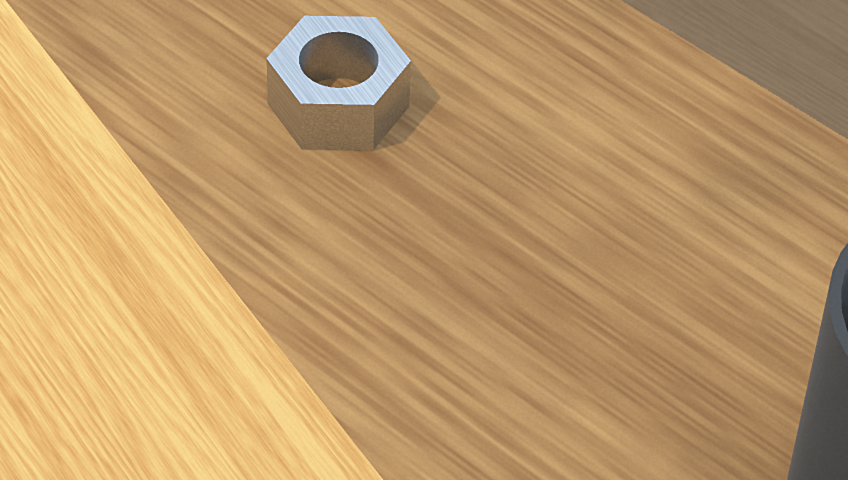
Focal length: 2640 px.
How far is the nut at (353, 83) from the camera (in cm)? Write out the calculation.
Real size ≈ 4.4 cm
Opposite edges: (267, 83), (409, 83)
Apparent size = 409 - 267 = 142 px
Distance from the camera = focal length × real size / apparent size = 2640 × 4.4 / 142 = 81.8 cm
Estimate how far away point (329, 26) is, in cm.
82.3
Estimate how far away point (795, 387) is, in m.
0.759
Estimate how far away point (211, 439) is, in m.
0.740
